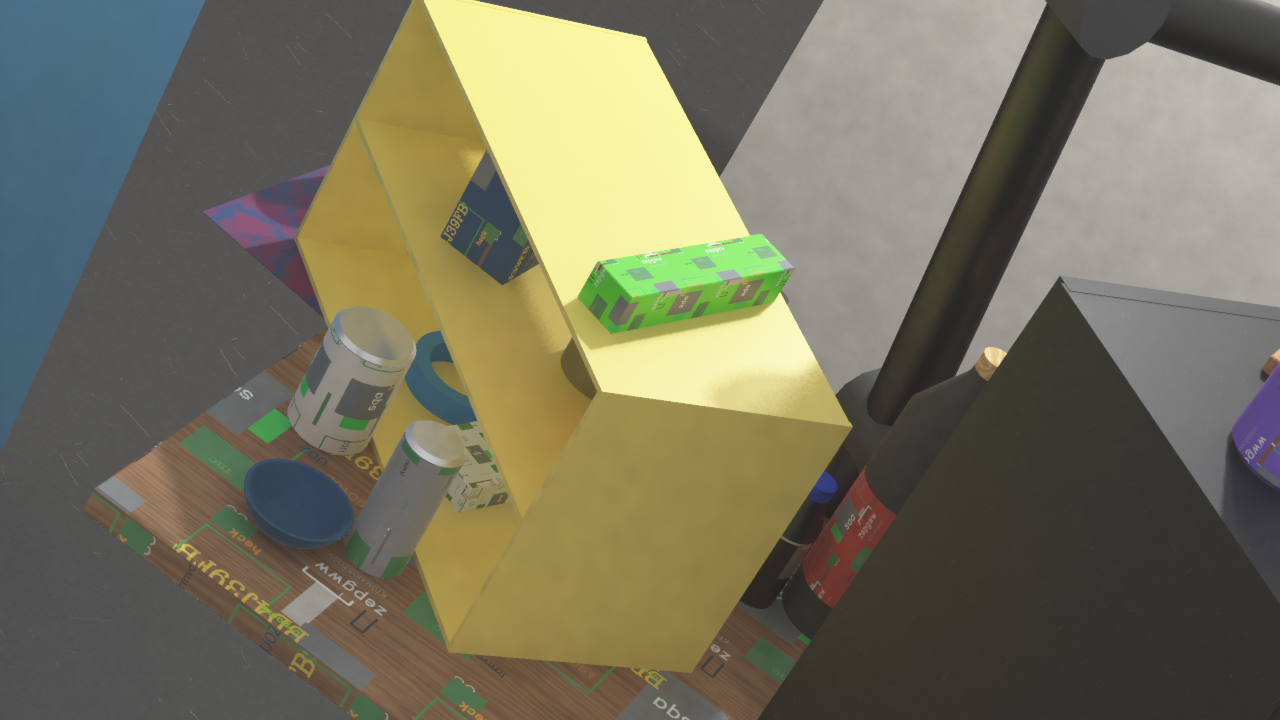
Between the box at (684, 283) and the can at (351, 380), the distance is one foot.
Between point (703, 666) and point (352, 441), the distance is one foot.
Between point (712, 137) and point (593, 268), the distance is eight feet.
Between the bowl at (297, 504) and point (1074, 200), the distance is five feet.
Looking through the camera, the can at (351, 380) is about eight feet away.
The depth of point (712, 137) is fifteen feet.
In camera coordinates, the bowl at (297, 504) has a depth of eight feet.
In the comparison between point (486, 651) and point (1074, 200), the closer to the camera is point (486, 651).
